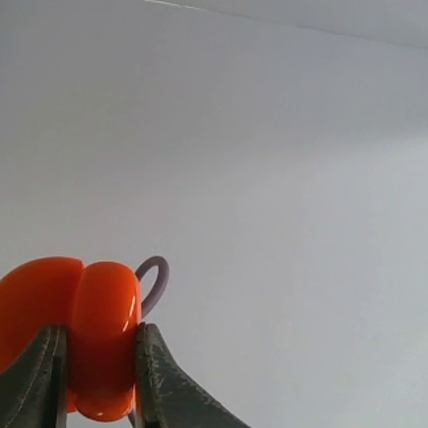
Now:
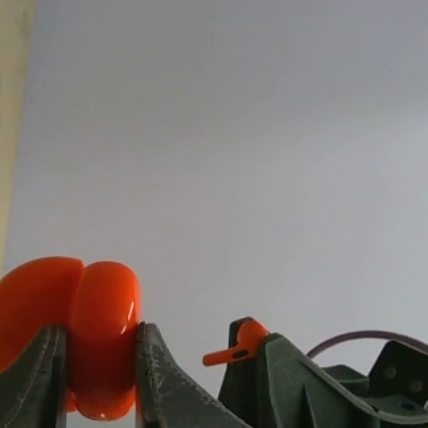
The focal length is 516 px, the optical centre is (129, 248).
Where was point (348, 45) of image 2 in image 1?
[270, 90]
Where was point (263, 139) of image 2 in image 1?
[198, 172]
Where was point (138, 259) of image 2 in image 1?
hidden
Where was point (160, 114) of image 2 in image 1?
[104, 148]
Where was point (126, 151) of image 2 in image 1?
[72, 182]
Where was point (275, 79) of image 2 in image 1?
[208, 118]
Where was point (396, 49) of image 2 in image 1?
[312, 94]
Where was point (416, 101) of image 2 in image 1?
[330, 139]
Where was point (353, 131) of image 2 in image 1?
[277, 165]
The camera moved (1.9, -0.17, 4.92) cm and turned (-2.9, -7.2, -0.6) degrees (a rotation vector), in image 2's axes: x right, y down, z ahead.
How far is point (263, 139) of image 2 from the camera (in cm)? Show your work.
In image 1: (198, 172)
Lens distortion: small
With the camera's turn undone = (198, 172) rotated by (2.9, 7.2, 0.6) degrees = (267, 144)
Shift in y = 144 - 139 = 5 px, too small to triangulate
Depth ~ 77.4 cm
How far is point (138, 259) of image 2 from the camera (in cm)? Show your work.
In image 1: hidden, so can't triangulate
Depth ~ 77.8 cm
